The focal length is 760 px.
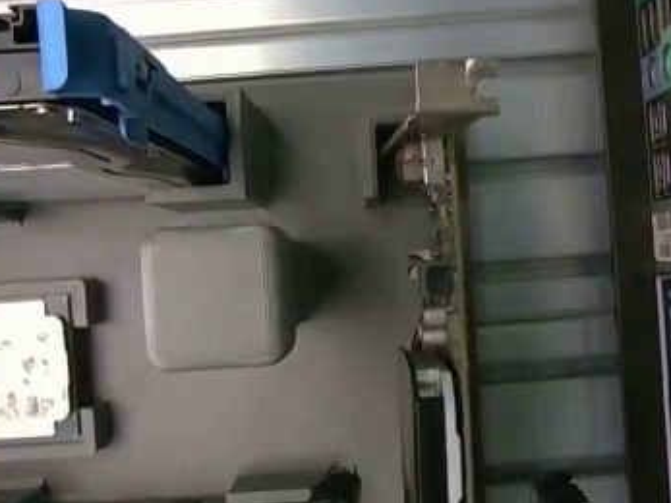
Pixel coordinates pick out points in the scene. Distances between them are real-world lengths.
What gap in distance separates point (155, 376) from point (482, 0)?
0.632 feet

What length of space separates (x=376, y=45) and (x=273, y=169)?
0.206 ft

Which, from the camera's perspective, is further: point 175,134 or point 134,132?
point 175,134

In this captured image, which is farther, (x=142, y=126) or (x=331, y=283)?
(x=331, y=283)

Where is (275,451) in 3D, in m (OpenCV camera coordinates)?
(-0.023, 0.077, 0.295)

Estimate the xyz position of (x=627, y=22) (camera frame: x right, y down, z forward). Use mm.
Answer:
(107, -84, 272)

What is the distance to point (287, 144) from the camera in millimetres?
297

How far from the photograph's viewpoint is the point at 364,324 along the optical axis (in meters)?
0.29

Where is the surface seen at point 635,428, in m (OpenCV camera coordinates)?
(0.112, 0.066, 0.274)

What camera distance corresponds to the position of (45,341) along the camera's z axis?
0.28 meters

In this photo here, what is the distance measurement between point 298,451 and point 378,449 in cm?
3.1

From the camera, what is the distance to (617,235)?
10.77 inches

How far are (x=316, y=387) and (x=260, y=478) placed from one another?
0.04 meters

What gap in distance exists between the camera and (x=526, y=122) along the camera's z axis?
0.29 metres

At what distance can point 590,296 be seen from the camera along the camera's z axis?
291 millimetres

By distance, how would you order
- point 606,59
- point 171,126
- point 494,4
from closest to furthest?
point 171,126 → point 606,59 → point 494,4

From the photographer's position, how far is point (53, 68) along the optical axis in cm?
13.7

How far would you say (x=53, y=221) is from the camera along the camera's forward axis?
0.987 ft

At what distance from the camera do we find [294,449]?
29.4 cm

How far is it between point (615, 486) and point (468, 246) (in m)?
0.11

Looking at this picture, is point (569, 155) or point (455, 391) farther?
point (569, 155)

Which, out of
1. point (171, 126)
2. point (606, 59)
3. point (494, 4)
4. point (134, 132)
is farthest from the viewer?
point (494, 4)

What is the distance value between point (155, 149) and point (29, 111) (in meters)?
0.05
